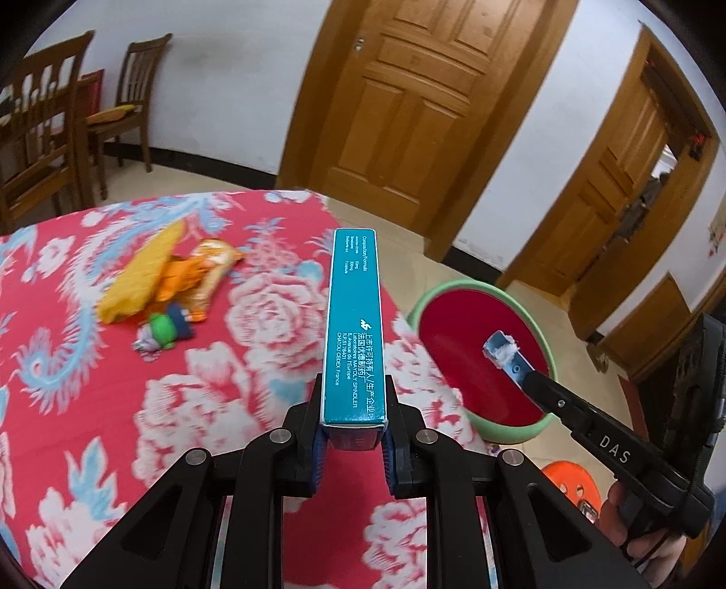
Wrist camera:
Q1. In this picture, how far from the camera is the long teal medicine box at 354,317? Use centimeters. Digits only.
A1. 9.7

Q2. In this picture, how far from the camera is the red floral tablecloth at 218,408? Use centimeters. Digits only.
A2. 16.6

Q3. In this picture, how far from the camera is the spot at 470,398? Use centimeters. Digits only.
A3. 51.9

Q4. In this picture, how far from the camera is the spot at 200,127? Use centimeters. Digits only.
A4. 114.9

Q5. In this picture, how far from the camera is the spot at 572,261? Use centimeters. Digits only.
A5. 158.2

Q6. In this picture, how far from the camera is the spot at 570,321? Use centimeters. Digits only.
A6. 170.6

